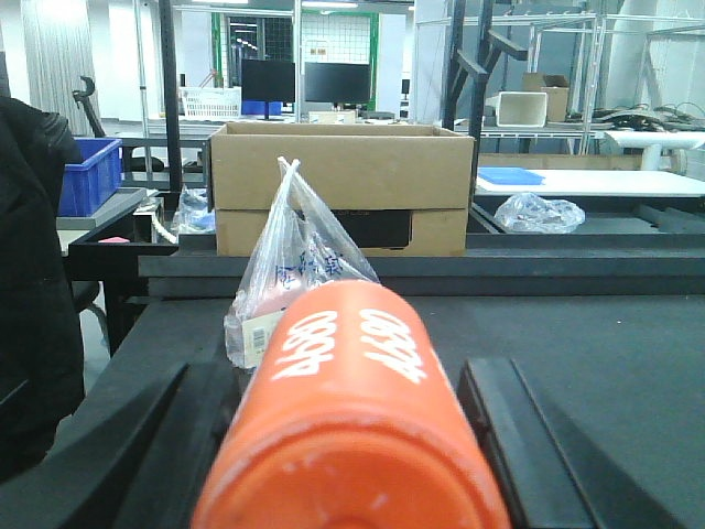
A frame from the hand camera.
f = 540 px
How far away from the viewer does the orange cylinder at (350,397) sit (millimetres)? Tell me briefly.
Along the camera's viewing axis, the orange cylinder at (350,397) is 85 mm out.
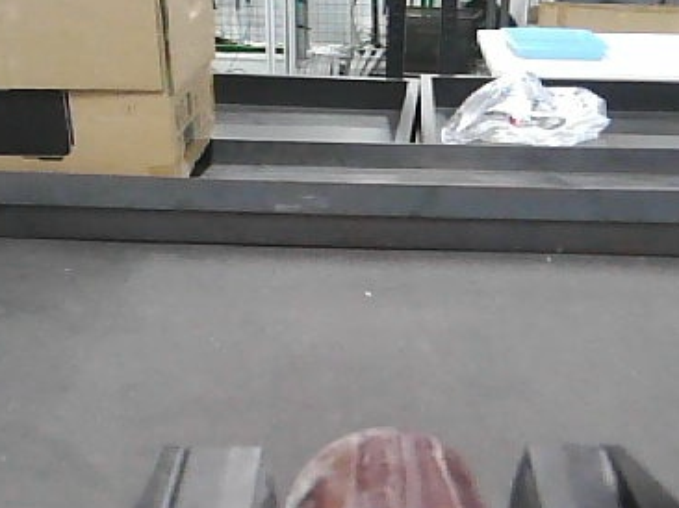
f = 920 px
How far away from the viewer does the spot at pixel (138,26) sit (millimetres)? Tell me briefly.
Along the camera's viewing axis, the spot at pixel (138,26) is 935 mm out.
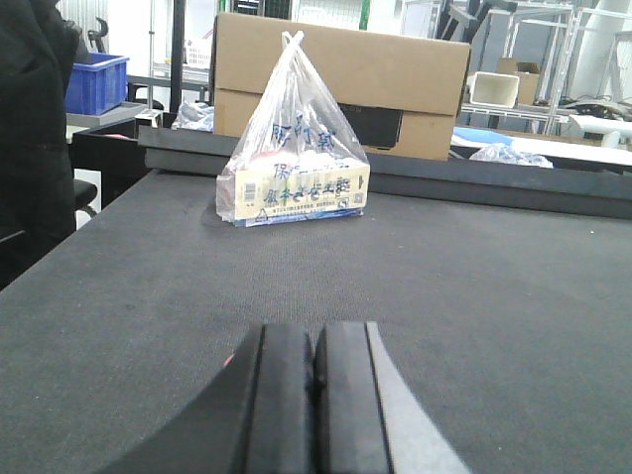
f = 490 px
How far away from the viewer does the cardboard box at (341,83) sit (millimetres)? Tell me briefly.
Along the camera's viewing axis, the cardboard box at (341,83) is 866 mm out.
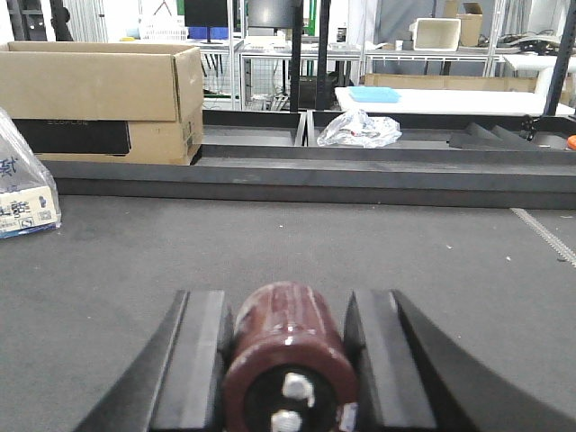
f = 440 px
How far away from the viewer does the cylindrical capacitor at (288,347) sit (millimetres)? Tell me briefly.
Along the camera's viewing axis, the cylindrical capacitor at (288,347) is 88 mm out.
